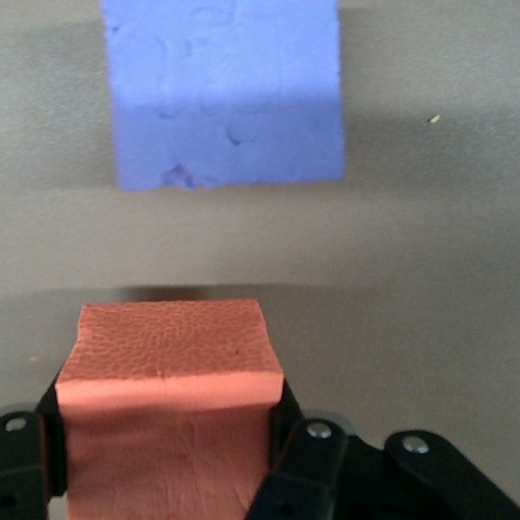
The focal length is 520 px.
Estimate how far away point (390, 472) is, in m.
0.106
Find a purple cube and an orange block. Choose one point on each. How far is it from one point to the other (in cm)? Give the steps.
Purple cube: pixel (226, 80), depth ≈ 13.1 cm
Orange block: pixel (171, 366), depth ≈ 12.8 cm
Difference in the image plane ≈ 7.3 cm
Depth difference = 13.1 − 12.8 = 0.3 cm
Straight-line distance = √(difference in the image plane² + depth difference²) = √(7.3² + 0.3²) = 7.3 cm
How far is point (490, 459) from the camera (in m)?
0.210
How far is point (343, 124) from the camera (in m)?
0.190
